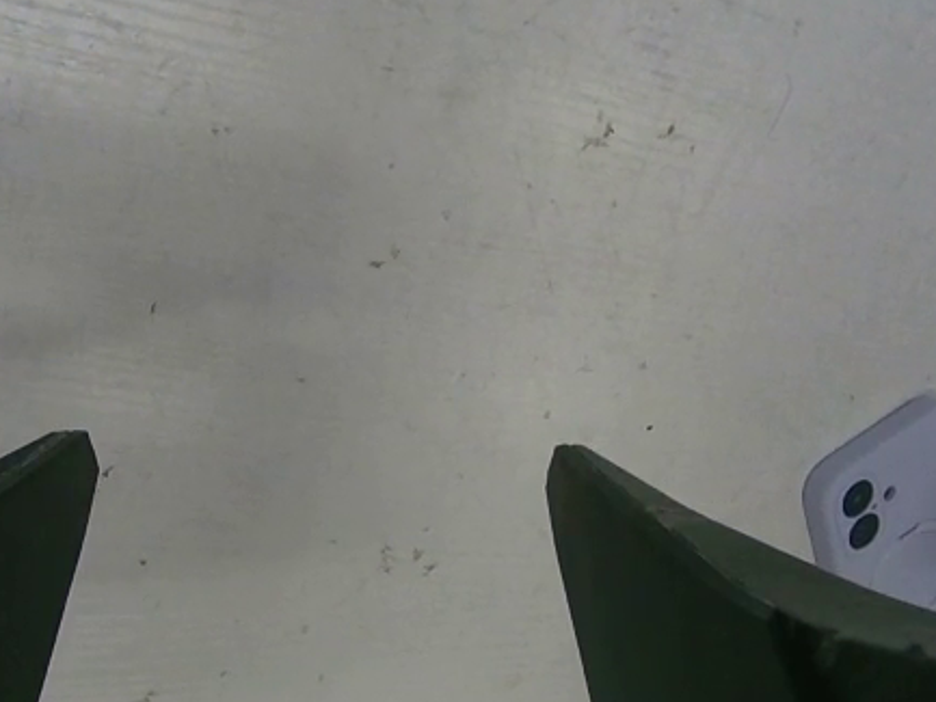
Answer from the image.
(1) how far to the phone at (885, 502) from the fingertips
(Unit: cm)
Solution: 31.8
